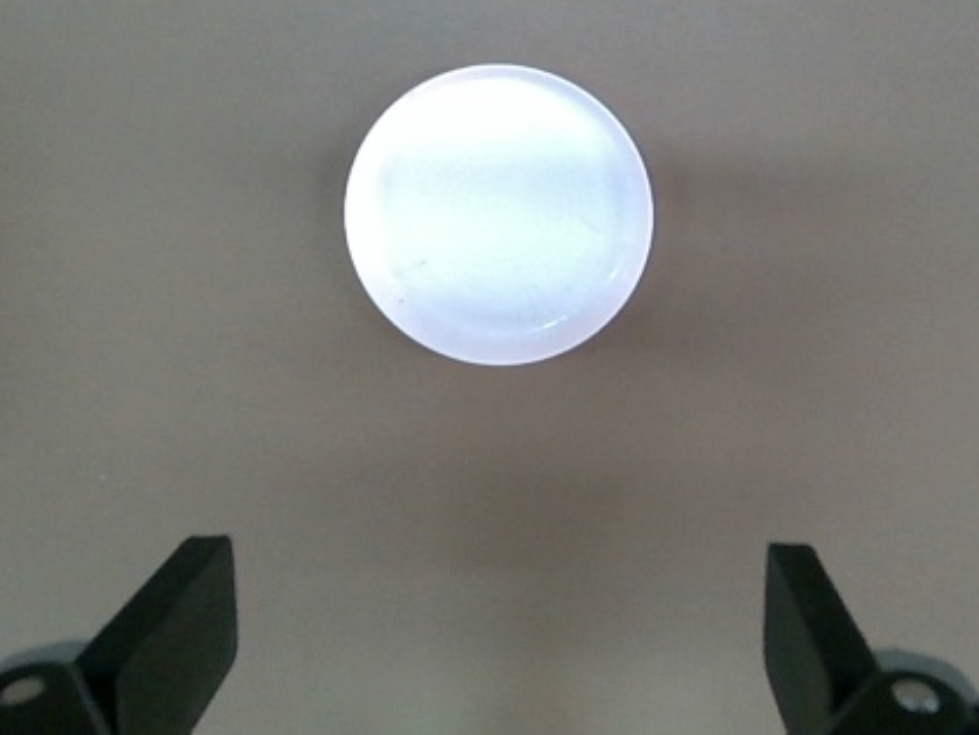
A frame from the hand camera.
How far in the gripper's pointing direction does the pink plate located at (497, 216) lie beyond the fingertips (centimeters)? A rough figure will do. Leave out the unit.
40
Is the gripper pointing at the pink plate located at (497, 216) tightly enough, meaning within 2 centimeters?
Nope
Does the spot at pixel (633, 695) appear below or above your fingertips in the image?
Below
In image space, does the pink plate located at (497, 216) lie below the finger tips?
Nope
